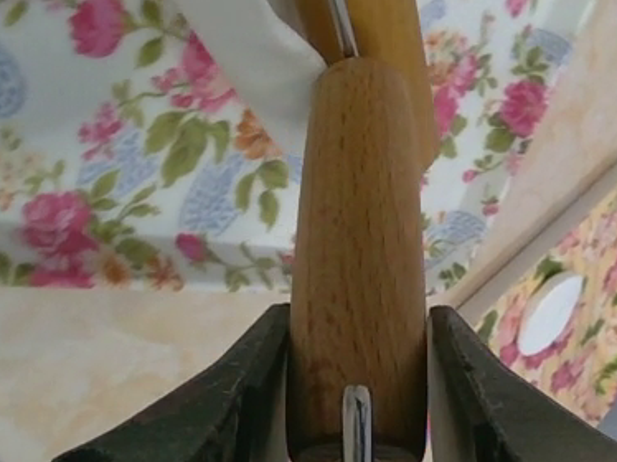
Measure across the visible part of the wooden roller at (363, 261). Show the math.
Physical size ≈ 2.4 cm
Endpoints: (295, 263), (421, 261)
Size in the image = sqrt((421 - 295)^2 + (263 - 261)^2) = 126 px
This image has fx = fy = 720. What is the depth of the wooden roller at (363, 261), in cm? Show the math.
Depth = focal length * physical size / size in the image = 720 * 2.4 / 126 = 13.7 cm
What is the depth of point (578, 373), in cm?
56.6
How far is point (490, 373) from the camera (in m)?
0.102
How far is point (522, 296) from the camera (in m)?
0.424
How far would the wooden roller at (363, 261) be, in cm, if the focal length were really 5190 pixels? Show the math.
Depth = focal length * physical size / size in the image = 5190 * 2.4 / 126 = 98.9 cm
